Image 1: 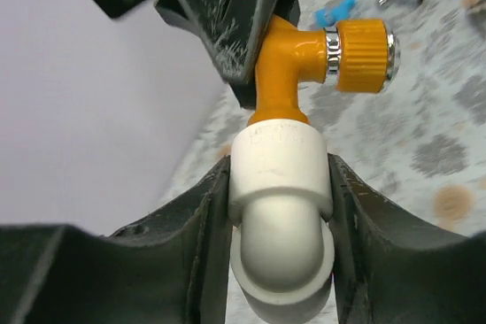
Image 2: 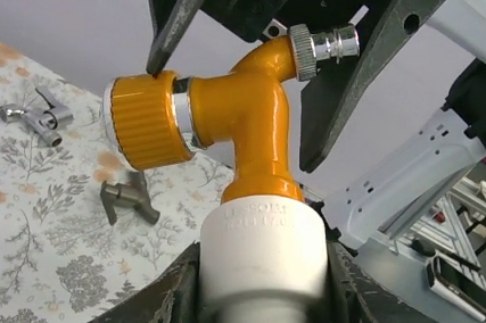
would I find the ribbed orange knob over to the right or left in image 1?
Right
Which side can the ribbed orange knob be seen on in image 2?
Left
